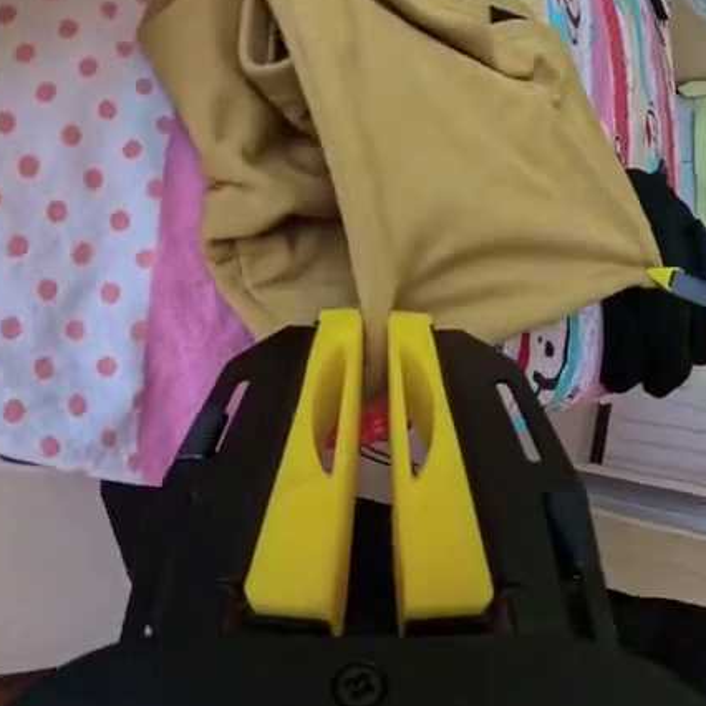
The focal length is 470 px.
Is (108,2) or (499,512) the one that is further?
(108,2)

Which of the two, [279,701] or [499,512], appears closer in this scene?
[279,701]

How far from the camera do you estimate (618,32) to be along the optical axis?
704mm

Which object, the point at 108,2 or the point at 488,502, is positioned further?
the point at 108,2

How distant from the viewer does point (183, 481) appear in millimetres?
80

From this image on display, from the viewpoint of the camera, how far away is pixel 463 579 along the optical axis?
0.07m

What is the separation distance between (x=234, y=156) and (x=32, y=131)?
8.0cm

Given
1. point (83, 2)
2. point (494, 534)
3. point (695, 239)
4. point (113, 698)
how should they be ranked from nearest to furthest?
point (113, 698)
point (494, 534)
point (83, 2)
point (695, 239)

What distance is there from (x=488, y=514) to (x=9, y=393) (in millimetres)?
168

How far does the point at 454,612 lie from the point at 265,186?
0.16m

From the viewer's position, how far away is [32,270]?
0.15 metres

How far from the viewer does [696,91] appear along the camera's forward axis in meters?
1.58

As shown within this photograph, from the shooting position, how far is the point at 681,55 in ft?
4.87

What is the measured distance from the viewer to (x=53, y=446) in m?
0.17

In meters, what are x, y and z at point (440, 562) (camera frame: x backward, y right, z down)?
(-0.068, 0.013, 0.033)

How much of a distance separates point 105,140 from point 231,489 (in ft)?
0.52

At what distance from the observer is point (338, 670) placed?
50mm

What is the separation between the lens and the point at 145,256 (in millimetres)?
182

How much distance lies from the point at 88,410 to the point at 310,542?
0.14 m

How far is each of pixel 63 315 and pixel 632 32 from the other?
1.21 m

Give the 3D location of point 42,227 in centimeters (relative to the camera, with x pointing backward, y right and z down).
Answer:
(-15.0, -11.7, -4.5)

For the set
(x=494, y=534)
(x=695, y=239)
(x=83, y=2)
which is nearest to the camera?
(x=494, y=534)

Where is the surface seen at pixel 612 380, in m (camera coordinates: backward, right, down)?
(-0.631, 0.384, 0.045)
